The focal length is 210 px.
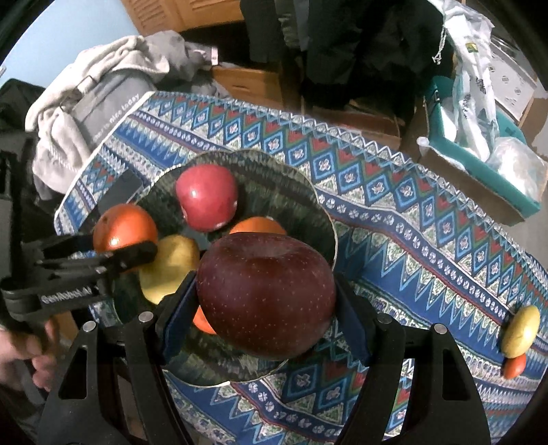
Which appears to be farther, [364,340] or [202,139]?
[202,139]

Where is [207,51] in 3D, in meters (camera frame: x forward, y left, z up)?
(0.629, 0.235, 0.693)

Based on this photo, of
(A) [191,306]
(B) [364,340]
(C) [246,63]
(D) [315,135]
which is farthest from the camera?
(C) [246,63]

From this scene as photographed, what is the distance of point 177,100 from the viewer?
33.7 centimetres

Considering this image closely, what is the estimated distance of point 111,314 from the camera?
0.695 ft

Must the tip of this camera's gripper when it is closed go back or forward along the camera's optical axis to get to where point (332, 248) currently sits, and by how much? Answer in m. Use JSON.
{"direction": "forward", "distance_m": 0.026}

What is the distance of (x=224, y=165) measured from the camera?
9.27 inches

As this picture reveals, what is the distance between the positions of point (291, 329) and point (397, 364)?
0.152 ft

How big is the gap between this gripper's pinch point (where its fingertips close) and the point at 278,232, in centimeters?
6.0

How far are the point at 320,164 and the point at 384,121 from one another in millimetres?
478

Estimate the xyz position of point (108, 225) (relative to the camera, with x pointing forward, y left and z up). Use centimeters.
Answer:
(14.3, 13.1, -0.3)

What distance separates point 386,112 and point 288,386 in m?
0.750

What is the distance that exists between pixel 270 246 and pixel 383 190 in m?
0.169

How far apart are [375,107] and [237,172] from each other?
0.627 meters

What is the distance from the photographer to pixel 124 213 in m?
0.151

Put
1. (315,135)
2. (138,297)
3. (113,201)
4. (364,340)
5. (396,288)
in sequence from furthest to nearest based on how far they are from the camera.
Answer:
(113,201) → (315,135) → (138,297) → (396,288) → (364,340)

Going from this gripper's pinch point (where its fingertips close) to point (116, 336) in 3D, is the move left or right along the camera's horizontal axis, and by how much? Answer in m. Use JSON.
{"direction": "left", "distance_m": 0.063}

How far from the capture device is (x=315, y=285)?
0.287ft

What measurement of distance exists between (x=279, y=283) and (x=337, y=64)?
0.452m

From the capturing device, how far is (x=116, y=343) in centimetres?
5.9

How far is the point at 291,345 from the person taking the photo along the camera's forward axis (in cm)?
8.3

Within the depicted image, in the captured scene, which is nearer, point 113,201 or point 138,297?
point 138,297

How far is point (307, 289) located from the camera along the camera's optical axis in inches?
3.34

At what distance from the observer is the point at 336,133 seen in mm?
243

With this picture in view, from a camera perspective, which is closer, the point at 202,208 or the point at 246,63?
the point at 202,208

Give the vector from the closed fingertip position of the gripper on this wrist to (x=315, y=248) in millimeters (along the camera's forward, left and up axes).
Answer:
(42, -41, 15)

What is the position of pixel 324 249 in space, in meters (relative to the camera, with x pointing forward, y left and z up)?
(0.162, -0.047, -0.022)
